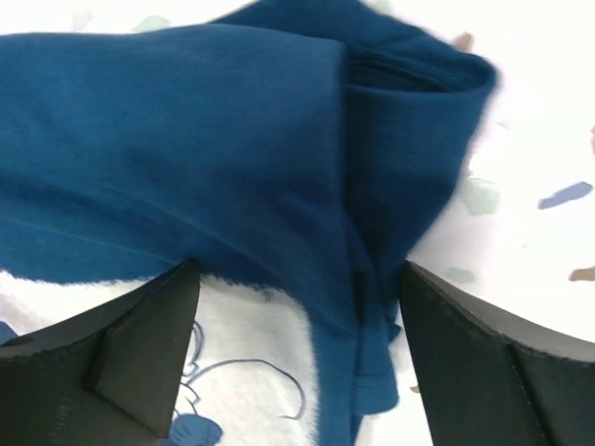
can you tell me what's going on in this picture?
two dark gripper fingers are reaching toward a piece of blue and white fabric lying on a pale surface with colourful spots.
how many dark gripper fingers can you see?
two
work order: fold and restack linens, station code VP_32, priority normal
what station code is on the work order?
the station code is VP_32.
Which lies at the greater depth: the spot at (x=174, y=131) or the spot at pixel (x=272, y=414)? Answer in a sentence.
The spot at pixel (x=272, y=414) is deeper.
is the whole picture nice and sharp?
no, it's a bit blurry
